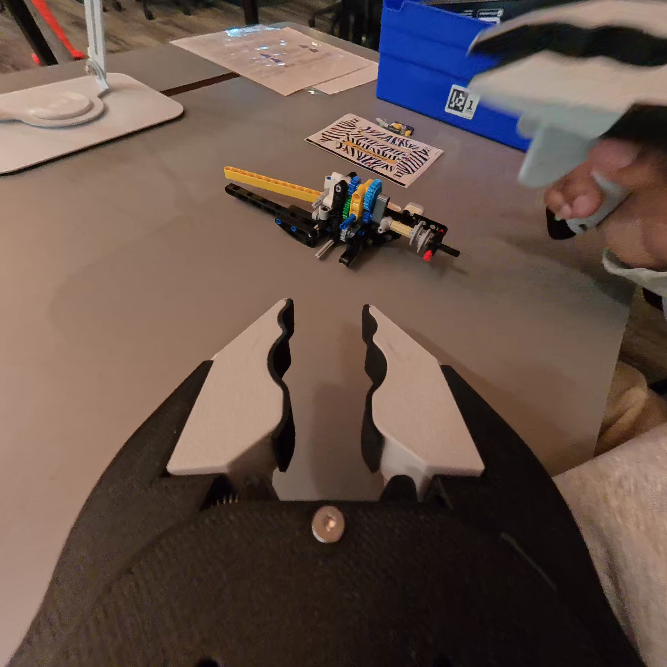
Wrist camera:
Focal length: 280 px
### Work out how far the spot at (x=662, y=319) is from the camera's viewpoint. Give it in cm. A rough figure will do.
128 cm

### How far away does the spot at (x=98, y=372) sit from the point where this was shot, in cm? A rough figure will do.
18 cm

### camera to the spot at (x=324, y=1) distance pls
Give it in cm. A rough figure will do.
339 cm

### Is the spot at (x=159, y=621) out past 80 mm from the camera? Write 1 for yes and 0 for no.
0

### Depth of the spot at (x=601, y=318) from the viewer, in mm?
234 mm

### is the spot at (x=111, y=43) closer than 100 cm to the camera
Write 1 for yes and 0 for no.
0

